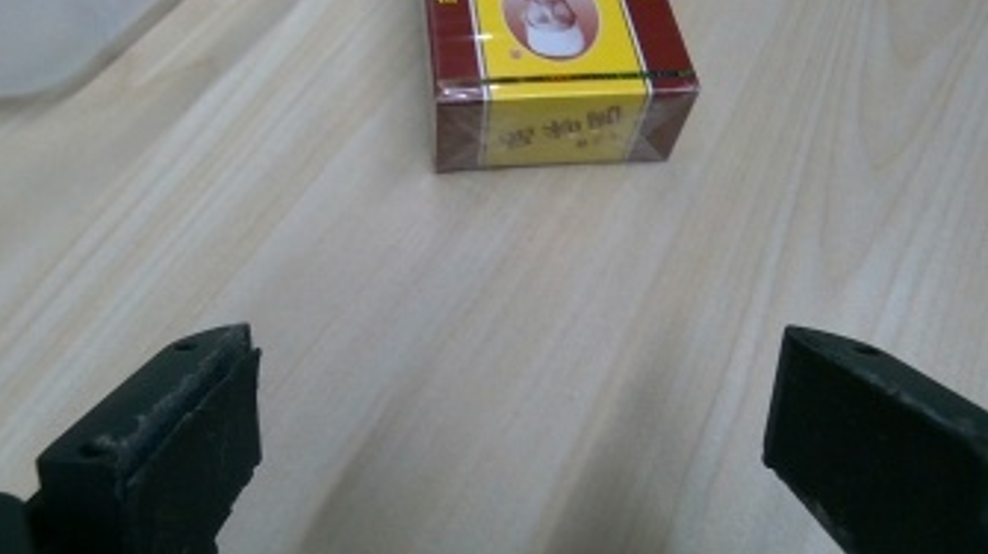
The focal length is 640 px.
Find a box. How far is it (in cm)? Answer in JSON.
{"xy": [564, 75], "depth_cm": 14.0}
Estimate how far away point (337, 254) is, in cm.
14.8
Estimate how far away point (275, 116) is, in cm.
16.6
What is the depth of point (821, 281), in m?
0.146
